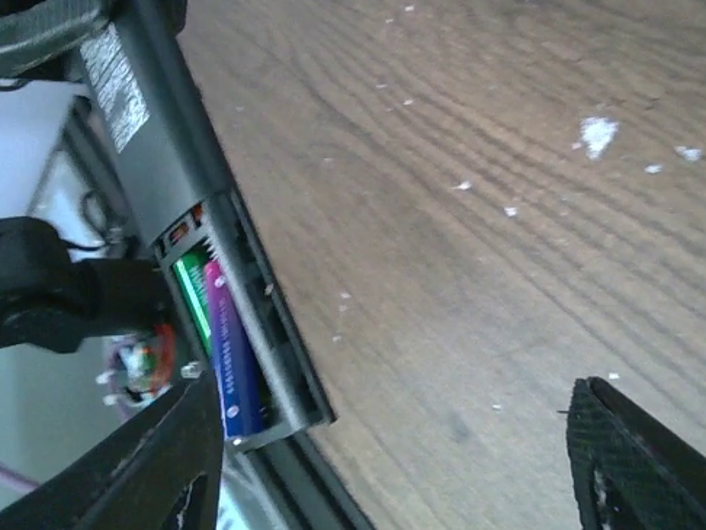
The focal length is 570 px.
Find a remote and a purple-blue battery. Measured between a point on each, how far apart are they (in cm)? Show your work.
Remote: pixel (166, 137), depth ~ 14.2 cm
Purple-blue battery: pixel (238, 360), depth ~ 13.3 cm
Gap in the image plane ~ 5.8 cm
Depth gap = 14.2 - 13.3 = 0.9 cm
Straight-line distance = sqrt(gap in the image plane**2 + depth gap**2) = sqrt(5.8**2 + 0.9**2) = 5.9 cm
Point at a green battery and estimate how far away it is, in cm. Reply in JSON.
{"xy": [189, 292], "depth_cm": 14.6}
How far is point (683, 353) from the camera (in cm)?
24.4
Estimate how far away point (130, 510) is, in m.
0.065
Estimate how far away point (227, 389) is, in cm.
13.1
